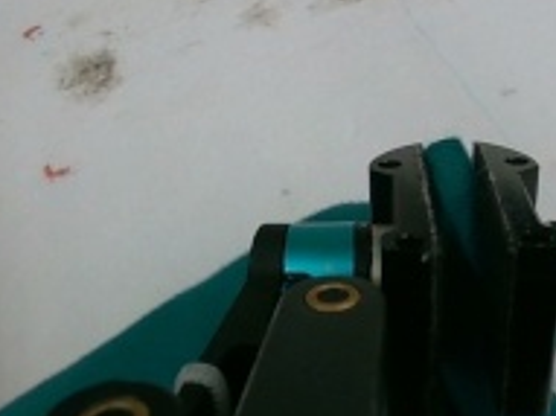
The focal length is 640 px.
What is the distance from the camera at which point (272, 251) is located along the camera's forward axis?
0.317 ft

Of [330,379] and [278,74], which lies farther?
[278,74]

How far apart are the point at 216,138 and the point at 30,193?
72mm

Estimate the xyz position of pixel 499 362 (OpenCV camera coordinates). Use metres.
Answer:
(0.033, 0.023, 0.091)

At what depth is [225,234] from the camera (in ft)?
0.720

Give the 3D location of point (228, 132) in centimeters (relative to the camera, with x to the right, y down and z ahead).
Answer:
(-1.7, -2.8, 24.9)

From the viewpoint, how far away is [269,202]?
0.729 feet

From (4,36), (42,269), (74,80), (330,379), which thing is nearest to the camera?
(330,379)

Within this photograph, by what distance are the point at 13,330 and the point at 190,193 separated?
0.071 meters

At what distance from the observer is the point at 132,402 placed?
65mm

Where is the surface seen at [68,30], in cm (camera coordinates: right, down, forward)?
(-9.4, -8.1, 31.7)

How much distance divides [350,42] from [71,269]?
0.137 m

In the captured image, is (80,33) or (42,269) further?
(80,33)

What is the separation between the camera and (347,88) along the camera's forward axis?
24.5 centimetres

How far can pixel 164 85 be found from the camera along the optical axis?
0.275 m

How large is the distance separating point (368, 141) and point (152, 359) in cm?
10.2

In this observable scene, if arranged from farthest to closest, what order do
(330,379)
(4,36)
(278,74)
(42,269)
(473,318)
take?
1. (4,36)
2. (278,74)
3. (42,269)
4. (473,318)
5. (330,379)

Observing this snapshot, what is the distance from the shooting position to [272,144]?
0.784 feet

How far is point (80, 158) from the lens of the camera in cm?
26.1

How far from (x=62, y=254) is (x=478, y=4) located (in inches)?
7.34

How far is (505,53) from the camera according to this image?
9.21 inches

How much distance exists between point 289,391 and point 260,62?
8.69 inches

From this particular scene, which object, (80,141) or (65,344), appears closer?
(65,344)
